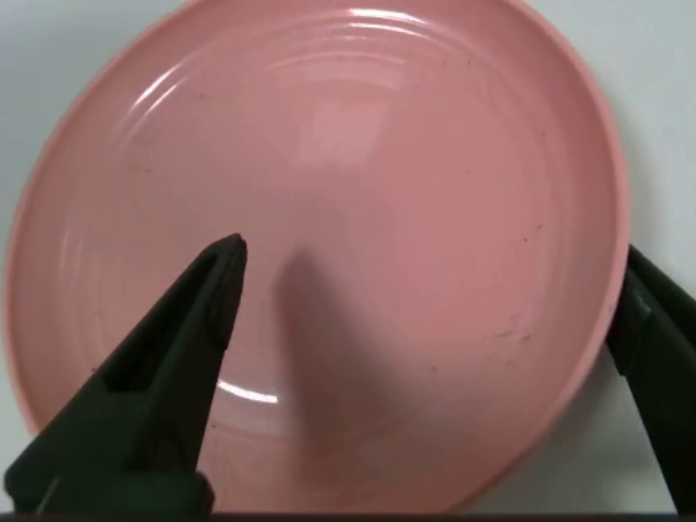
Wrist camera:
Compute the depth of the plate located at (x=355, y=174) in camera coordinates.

~13.1cm

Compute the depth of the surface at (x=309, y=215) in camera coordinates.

~13.3cm

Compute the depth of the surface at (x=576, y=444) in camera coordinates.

~10.0cm

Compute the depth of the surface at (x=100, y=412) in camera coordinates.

~7.6cm

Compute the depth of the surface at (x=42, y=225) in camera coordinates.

~14.9cm

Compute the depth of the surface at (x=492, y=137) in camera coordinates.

~12.0cm

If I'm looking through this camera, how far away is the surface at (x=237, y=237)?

~11.9cm

